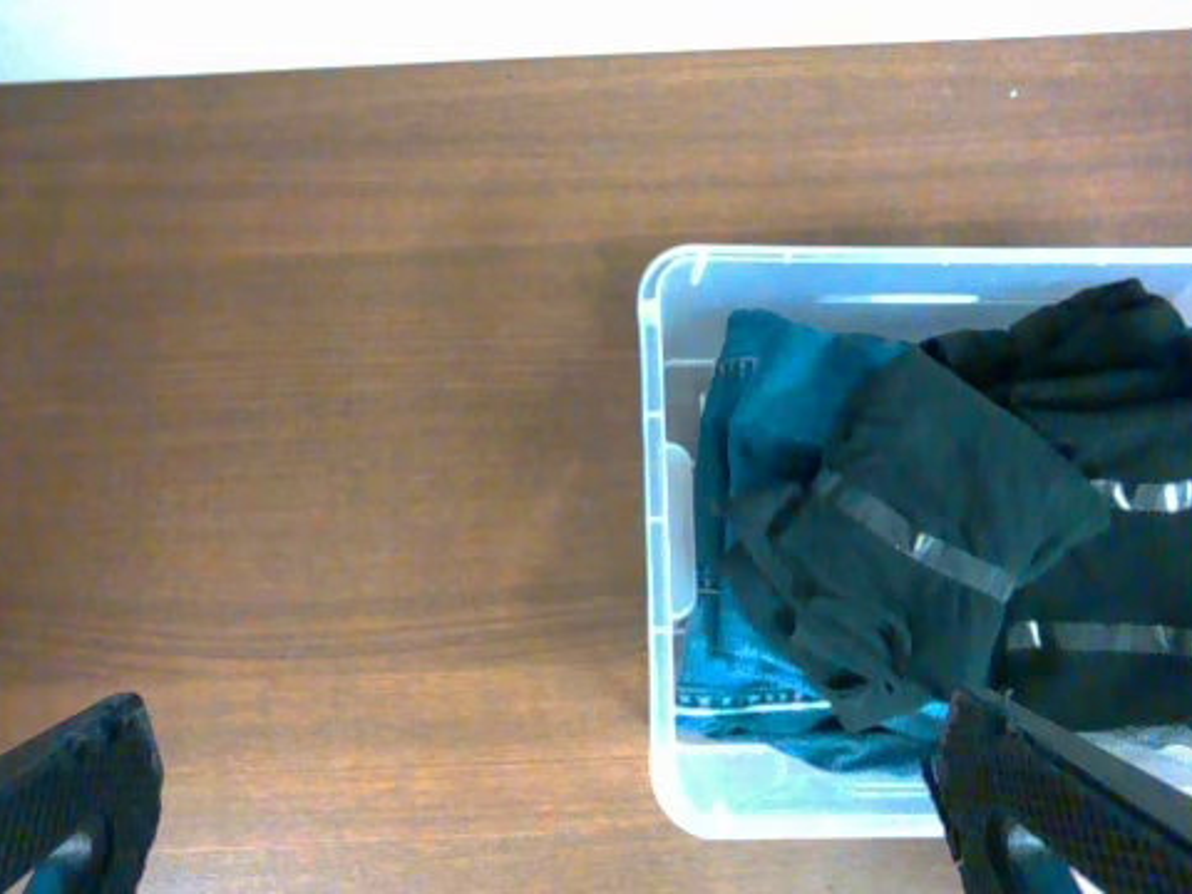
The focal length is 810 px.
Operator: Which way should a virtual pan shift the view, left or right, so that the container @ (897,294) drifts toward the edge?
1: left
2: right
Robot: 1
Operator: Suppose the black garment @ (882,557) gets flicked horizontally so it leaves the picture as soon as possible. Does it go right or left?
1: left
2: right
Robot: 2
